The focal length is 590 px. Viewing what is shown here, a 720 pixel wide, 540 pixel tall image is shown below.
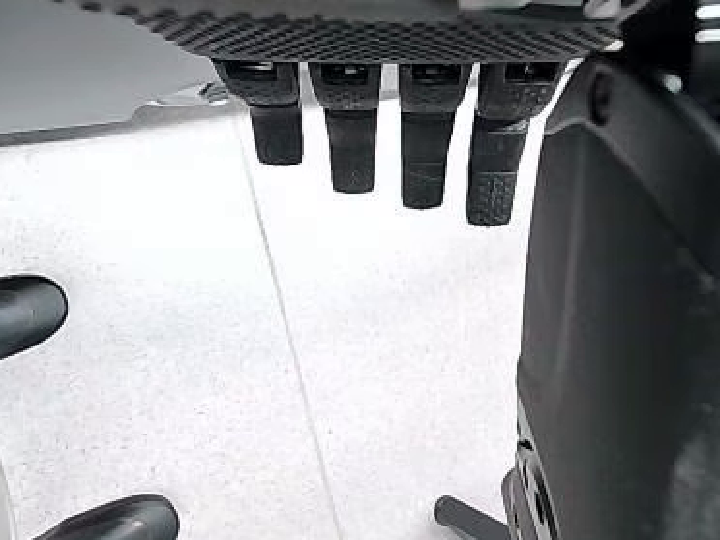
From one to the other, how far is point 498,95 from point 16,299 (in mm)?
474

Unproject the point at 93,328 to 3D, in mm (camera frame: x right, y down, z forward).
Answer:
(-238, 51, 541)

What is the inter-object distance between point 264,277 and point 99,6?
21.76 inches

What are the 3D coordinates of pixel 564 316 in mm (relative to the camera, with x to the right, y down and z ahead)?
(24, 5, 68)

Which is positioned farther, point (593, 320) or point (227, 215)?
point (227, 215)

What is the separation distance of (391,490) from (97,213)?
1.386 feet

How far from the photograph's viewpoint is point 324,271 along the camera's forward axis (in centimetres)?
64.2

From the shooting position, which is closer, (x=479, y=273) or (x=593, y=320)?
(x=593, y=320)

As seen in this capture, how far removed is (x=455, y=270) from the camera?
725 mm

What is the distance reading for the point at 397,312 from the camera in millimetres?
682

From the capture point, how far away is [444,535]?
2.283 feet

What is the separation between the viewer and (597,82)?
0.199 feet

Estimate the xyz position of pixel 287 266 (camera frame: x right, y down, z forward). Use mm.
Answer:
(-75, -6, 623)

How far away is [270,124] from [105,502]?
19.66 inches

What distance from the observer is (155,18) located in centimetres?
6.8

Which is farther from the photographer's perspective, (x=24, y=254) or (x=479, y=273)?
(x=479, y=273)

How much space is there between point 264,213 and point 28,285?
22.1 centimetres

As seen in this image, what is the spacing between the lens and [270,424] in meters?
0.61

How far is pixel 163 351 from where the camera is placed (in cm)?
56.7

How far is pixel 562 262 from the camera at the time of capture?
0.07m

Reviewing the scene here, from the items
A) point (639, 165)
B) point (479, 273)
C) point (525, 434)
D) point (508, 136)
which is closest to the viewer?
point (639, 165)

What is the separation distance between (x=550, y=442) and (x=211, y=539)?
0.58 metres

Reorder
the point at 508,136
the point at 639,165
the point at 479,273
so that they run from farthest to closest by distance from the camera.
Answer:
the point at 479,273 > the point at 508,136 > the point at 639,165
